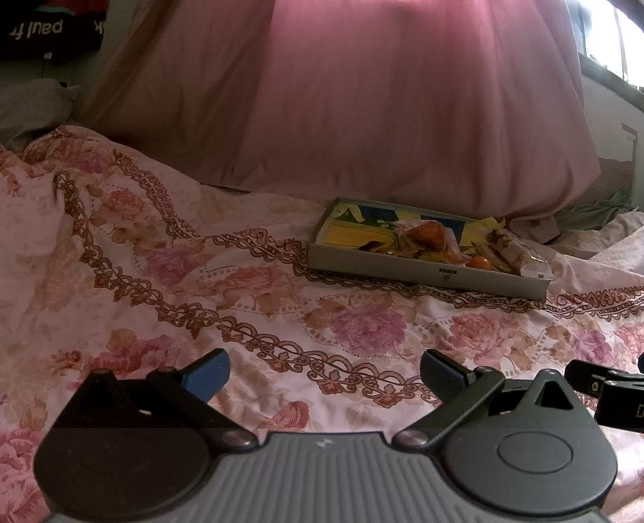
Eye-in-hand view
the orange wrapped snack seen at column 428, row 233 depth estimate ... 39 centimeters
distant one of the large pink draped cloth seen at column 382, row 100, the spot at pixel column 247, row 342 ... the large pink draped cloth seen at column 382, row 100
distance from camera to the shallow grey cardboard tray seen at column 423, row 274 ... 36 centimeters
